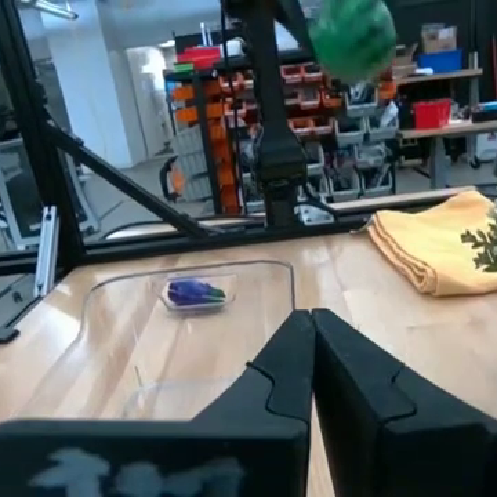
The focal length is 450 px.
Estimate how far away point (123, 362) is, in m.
0.445
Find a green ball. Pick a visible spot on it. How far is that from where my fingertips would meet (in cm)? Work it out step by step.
Where the fingertips would meet: pixel (309, 325), depth ≈ 10.9 cm
Green ball: pixel (354, 28), depth ≈ 29.3 cm
Forward = object depth − fingertip depth = 29.3 − 10.9 = 18.4 cm
Right of the fingertips ≈ 4.7 cm
Down from the fingertips ≈ -16.4 cm
Total distance = √(forward² + right² + down²) = √(18.4² + 4.7² + (-16.4)²) = 25.1 cm
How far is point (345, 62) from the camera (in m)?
0.306
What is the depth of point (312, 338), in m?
0.086
